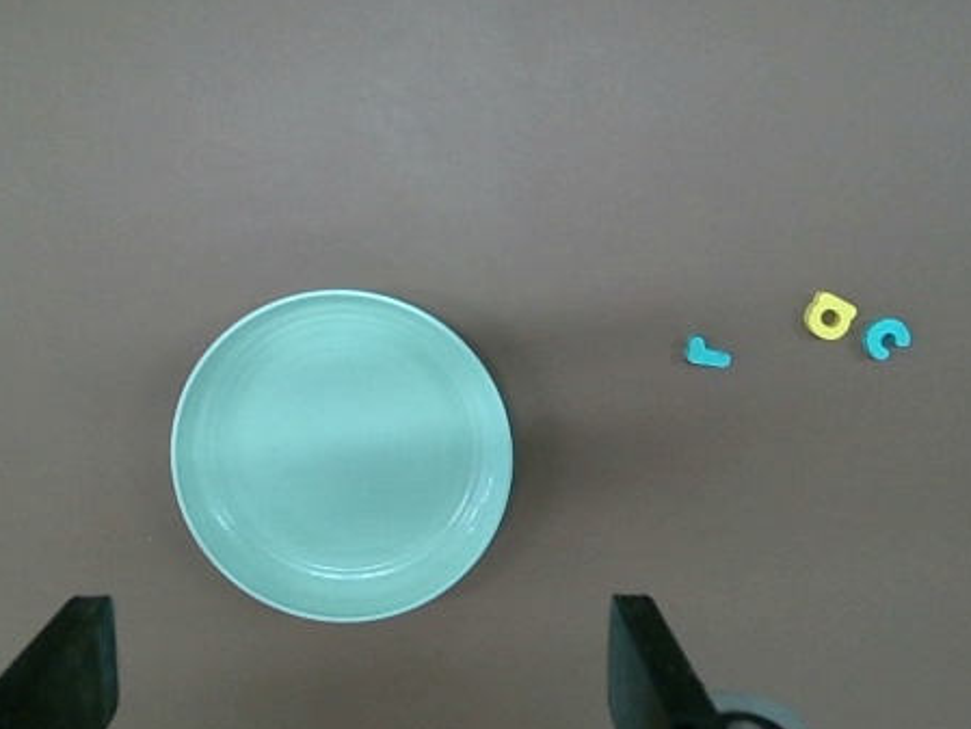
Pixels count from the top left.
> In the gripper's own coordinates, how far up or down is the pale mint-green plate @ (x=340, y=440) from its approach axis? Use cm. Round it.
5 centimetres down
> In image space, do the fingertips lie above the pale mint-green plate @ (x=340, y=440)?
no
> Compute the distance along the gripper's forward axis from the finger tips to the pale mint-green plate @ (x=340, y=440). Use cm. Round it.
33 centimetres
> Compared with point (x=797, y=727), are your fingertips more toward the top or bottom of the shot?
top
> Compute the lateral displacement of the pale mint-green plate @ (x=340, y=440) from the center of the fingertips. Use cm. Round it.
4 centimetres to the left
